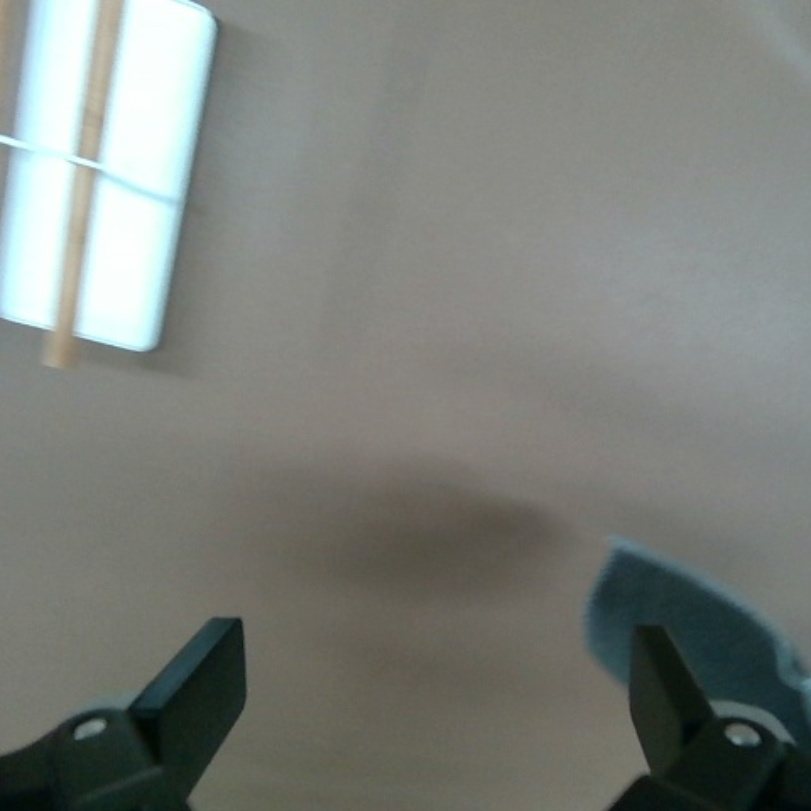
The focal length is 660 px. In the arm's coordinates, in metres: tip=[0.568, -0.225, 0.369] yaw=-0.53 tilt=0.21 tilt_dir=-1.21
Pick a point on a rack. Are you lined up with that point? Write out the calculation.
Rack: at (146, 186)
Going straight down, the gripper lands at: (392, 394)
Error right in the image ≈ -0.164 m
Error up in the image ≈ 0.158 m
Image right, in the arm's axes = (cos(yaw), sin(yaw)) = (cos(-0.53), sin(-0.53)) = (0.863, -0.506)
Image up, in the arm's axes = (-sin(yaw), cos(yaw)) = (0.506, 0.863)
Move = error right · image right + error up · image up = -0.164 · (0.863, -0.506) + 0.158 · (0.506, 0.863) = (-0.062, 0.219) m
New position = tip + move = (0.568, -0.225) + (-0.062, 0.219) = (0.506, -0.006) m
Distance to move = √((-0.062)² + 0.219²) = 0.228 m
Lined up (within 0.02 m)? 0.228 ≥ 0.02, so no
